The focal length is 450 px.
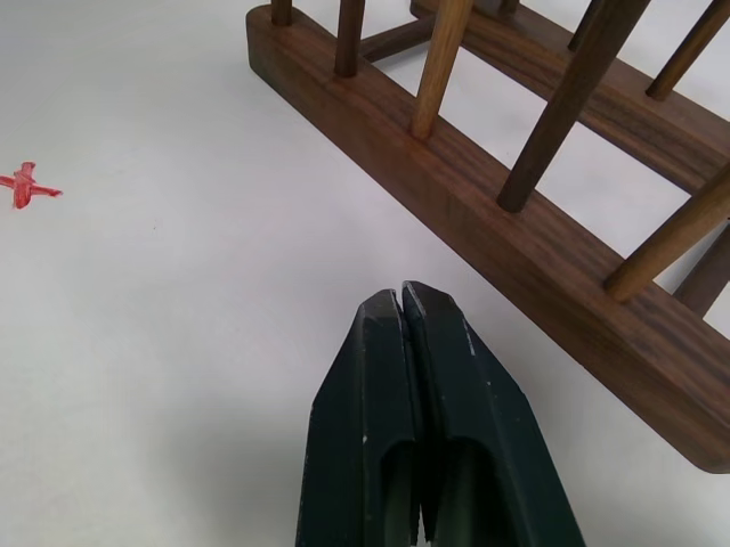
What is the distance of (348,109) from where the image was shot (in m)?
0.161

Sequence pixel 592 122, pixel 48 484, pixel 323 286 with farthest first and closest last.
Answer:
1. pixel 592 122
2. pixel 323 286
3. pixel 48 484

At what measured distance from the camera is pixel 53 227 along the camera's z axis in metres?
0.136

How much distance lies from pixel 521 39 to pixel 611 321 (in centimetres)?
14.5

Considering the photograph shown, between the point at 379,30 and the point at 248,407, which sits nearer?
the point at 248,407

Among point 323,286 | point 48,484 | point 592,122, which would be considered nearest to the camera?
point 48,484

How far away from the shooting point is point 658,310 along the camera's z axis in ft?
0.390

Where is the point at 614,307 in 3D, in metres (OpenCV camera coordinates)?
(0.068, 0.009, 0.120)

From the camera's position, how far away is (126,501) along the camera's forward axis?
99 millimetres

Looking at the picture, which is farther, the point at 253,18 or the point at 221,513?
the point at 253,18

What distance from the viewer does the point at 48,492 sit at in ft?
0.322

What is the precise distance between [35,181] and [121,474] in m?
0.102

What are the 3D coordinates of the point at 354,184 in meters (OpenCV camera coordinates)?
(-0.002, -0.032, 0.162)

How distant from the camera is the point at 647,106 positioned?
182 mm

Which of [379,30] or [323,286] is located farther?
[379,30]

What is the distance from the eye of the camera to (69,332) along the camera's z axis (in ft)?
0.389

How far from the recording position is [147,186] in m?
0.150

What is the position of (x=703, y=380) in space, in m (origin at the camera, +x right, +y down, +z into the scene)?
(0.085, 0.026, 0.110)

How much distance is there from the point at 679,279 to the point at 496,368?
11.7 centimetres

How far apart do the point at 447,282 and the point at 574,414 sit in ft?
0.168

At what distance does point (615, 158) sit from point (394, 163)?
10.0cm

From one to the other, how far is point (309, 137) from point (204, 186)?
45mm

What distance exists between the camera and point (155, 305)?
0.126 meters
